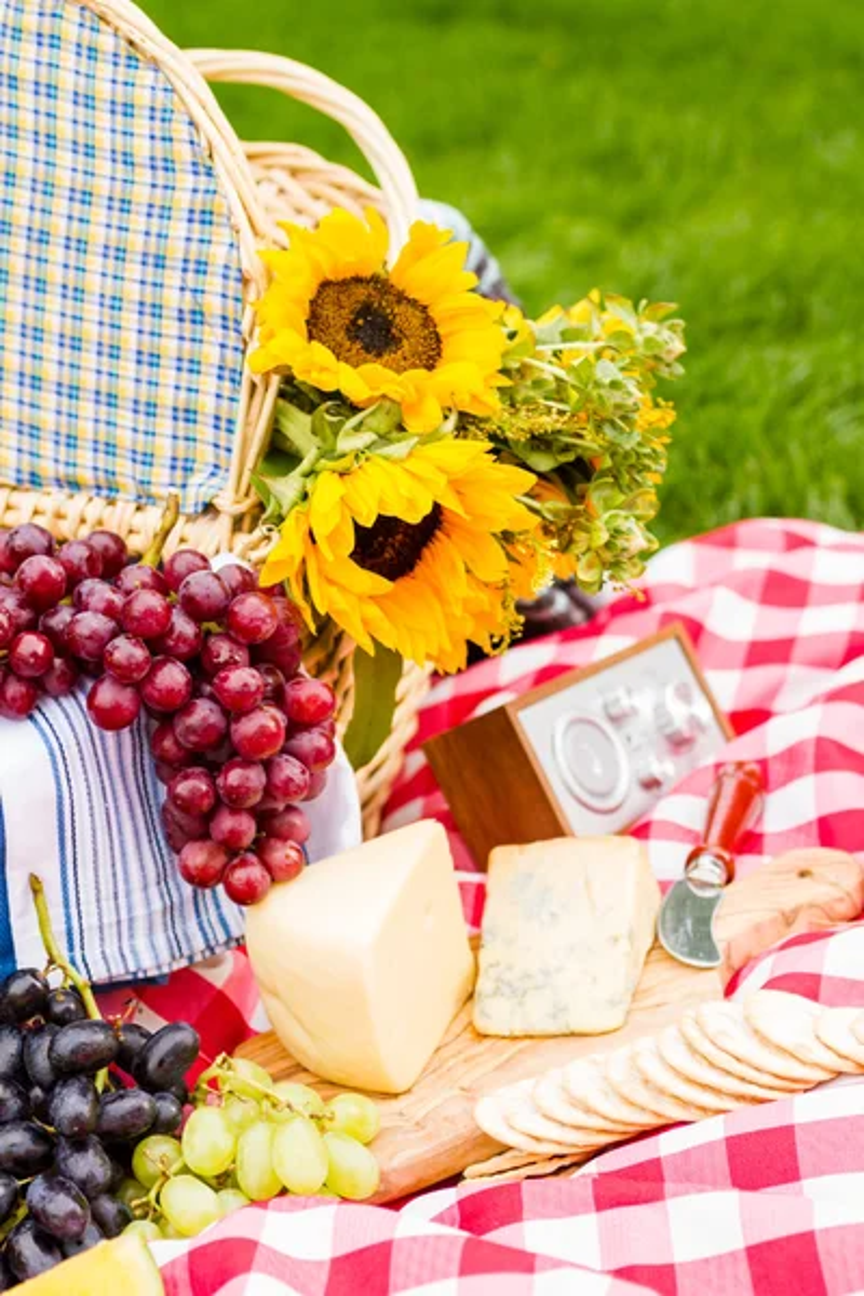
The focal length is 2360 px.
Edge to edge, how wide is the blue cheese wedge at x=564, y=936?
[a] 83 mm
[b] 39 mm
a
Determine whether the cheese knife or the green grape at x=258, y=1163 is closer to the camera.
[a] the green grape
[b] the cheese knife
a
Tell me how far it is between the round cracker at x=707, y=1070 and the blue cheese wedge at x=564, y=936.
[a] 126 mm
[b] 207 mm
[c] 77 mm
a
Along whichever side is longest, how long is the green grape at x=258, y=1163?
[a] 69 mm
[b] 32 mm
b
Distance of the blue cheese wedge at x=564, y=936 from the lens?
[a] 1715 mm
[b] 1143 mm
b
Am I right that the sunflower at x=409, y=549 is wider than 190 mm?
[a] Yes
[b] No
b
The yellow cheese wedge at x=366, y=960 less wide than 80 mm?
[a] No
[b] Yes
a
Width across the cheese knife, please.
[a] 42 mm
[b] 24 mm
b
